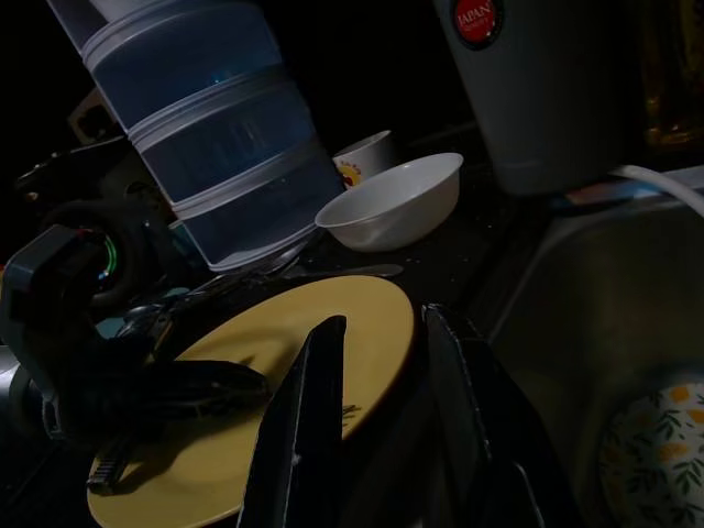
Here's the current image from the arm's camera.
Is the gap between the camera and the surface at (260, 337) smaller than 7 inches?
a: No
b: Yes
a
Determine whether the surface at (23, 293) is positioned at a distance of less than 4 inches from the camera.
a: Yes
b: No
b
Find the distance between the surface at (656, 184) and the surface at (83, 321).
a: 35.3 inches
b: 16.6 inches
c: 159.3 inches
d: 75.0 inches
b
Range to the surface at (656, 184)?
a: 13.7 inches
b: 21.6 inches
a
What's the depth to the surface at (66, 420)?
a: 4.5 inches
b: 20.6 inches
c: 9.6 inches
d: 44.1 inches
c
